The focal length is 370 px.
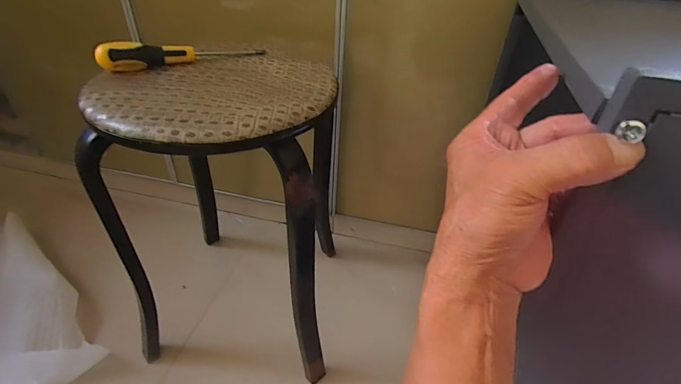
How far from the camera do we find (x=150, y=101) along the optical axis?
0.393m

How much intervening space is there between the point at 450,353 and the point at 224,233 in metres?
0.735

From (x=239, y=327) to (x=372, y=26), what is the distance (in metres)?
0.764

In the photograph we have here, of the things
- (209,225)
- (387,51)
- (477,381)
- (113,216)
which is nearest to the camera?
(477,381)

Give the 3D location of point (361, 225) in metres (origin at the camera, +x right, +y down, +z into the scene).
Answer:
(0.051, 0.081, 0.888)

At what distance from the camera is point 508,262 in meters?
0.197

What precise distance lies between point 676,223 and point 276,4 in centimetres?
75.8

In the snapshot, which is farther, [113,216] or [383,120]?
[383,120]

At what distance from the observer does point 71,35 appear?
3.829ft

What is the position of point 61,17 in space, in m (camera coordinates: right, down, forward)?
(-0.865, -0.540, 1.150)

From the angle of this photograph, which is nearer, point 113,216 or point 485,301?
point 485,301

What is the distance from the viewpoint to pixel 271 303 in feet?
2.340

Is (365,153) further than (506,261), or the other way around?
(365,153)

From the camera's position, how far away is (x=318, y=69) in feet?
1.640

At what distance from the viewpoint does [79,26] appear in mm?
1204

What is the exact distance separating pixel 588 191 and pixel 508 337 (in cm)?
30.5

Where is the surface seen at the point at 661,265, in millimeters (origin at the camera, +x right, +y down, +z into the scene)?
(343, 78, 396)

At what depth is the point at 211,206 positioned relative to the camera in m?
0.780

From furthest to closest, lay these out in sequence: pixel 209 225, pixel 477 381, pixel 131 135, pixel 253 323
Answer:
pixel 209 225 → pixel 253 323 → pixel 131 135 → pixel 477 381

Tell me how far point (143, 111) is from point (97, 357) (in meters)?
0.491

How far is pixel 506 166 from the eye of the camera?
0.192 m

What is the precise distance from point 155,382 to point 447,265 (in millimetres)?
606

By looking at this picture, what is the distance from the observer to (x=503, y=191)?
18.6cm
